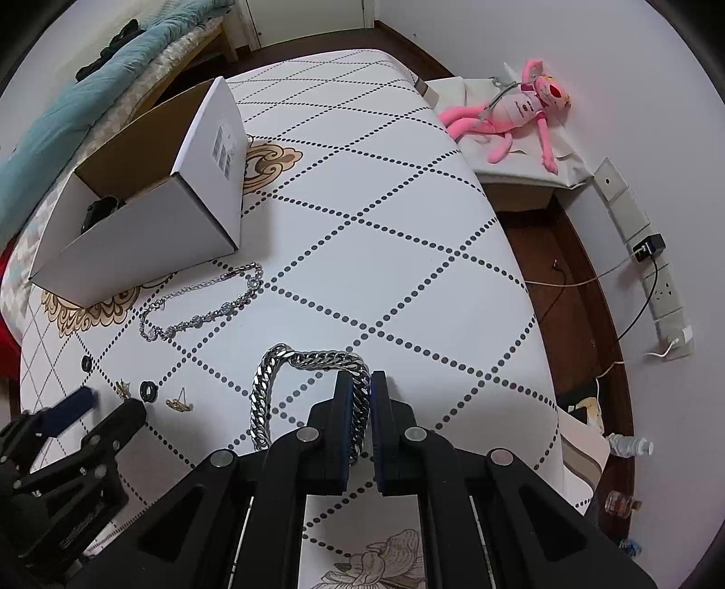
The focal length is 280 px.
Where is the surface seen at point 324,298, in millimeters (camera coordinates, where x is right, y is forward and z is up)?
(-19, 144, 5)

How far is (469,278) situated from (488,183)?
474 millimetres

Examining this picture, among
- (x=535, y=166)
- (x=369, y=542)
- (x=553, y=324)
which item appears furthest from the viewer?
(x=553, y=324)

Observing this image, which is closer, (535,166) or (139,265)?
(139,265)

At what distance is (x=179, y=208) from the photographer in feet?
0.358

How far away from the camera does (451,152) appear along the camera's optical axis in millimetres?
173

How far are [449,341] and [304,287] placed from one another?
0.079m

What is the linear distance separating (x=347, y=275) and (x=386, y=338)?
3.9 cm

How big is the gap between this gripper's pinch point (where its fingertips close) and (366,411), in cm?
1.3

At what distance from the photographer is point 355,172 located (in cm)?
17.1

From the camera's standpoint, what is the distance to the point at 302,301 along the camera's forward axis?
0.473 feet

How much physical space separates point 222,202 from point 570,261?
2.572 ft

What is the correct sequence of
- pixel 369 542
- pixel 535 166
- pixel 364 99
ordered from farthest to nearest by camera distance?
pixel 535 166 > pixel 364 99 > pixel 369 542

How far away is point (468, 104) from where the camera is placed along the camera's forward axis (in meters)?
0.564

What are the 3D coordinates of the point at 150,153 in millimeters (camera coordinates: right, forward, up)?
(-182, 162, 133)

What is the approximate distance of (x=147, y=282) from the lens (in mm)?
156

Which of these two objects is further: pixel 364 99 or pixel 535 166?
pixel 535 166

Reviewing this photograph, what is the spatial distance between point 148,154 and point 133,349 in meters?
0.165

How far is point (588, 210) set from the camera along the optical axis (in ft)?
1.553

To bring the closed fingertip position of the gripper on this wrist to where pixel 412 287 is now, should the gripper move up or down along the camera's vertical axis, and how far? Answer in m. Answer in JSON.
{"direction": "up", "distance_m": 0.047}

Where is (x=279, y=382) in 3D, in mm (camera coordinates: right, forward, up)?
(-40, 131, -37)

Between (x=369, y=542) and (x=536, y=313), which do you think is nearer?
(x=369, y=542)

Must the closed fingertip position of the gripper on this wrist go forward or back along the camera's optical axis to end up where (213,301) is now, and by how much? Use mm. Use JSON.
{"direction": "forward", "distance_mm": 19}

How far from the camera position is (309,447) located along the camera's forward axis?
0.069m

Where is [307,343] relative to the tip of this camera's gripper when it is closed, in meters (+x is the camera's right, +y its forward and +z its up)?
(-0.028, 0.008, 0.019)

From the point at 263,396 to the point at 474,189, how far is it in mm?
176

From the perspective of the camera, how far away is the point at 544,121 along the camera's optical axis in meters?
0.436
